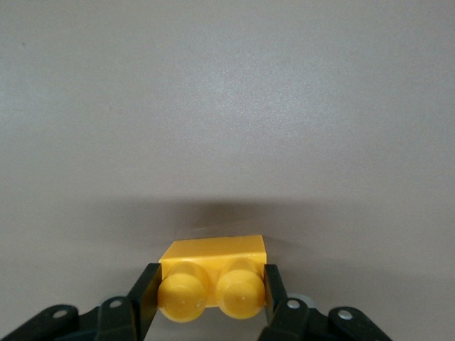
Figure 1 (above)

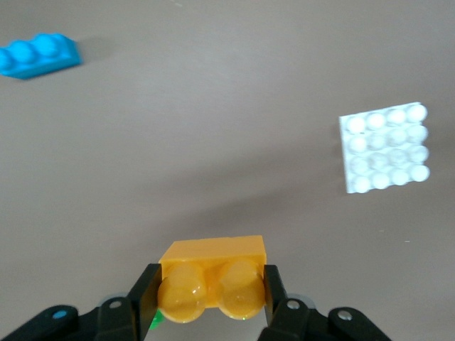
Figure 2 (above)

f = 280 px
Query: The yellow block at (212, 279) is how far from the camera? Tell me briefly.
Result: The depth is 156 millimeters.
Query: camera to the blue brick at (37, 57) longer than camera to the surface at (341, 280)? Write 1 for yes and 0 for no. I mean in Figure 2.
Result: 0
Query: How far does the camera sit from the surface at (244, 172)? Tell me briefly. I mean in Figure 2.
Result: That's 443 millimeters.
